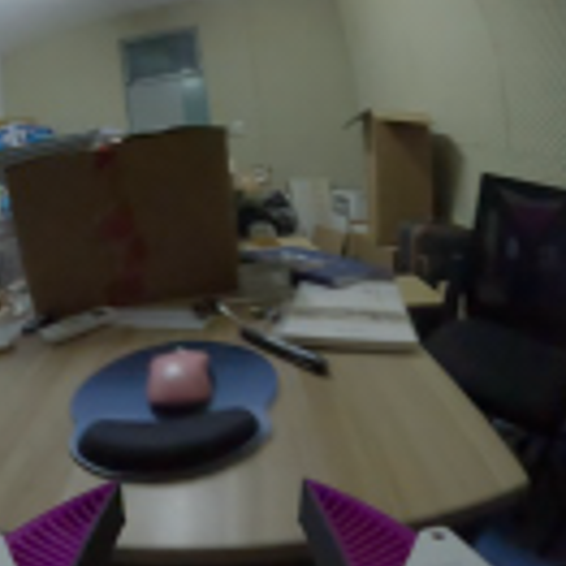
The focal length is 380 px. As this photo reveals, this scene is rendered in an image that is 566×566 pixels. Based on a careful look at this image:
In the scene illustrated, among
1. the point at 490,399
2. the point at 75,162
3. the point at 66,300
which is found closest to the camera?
the point at 75,162

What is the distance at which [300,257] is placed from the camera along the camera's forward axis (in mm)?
831

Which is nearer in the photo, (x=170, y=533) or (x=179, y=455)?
(x=170, y=533)

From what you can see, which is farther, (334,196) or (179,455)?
(334,196)

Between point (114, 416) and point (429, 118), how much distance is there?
87.52 inches

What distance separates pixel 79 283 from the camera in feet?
2.084

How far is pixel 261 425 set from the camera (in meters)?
0.324

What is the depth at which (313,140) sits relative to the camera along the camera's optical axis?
3.885 metres

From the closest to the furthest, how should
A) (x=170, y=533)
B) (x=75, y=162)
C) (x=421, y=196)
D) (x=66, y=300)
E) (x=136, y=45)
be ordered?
(x=170, y=533) < (x=75, y=162) < (x=66, y=300) < (x=421, y=196) < (x=136, y=45)

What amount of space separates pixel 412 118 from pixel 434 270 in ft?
2.897

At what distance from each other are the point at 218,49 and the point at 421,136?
267.0 centimetres

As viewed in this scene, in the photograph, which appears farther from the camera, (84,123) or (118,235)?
(84,123)

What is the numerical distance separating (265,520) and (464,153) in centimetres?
225.5

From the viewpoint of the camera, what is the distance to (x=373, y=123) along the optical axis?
2034mm

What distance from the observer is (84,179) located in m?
0.588

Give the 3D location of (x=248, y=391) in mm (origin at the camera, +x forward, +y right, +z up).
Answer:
(378, -34, -110)

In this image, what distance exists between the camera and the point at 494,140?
1597 mm

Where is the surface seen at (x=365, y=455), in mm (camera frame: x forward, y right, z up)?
(283, 73, -137)

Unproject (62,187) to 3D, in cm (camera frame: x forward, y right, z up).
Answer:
(58.1, -38.1, 18.6)

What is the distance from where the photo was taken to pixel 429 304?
1512 mm

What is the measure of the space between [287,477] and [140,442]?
0.121 m

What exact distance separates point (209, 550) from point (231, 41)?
4.410 meters

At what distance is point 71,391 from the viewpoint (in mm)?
383
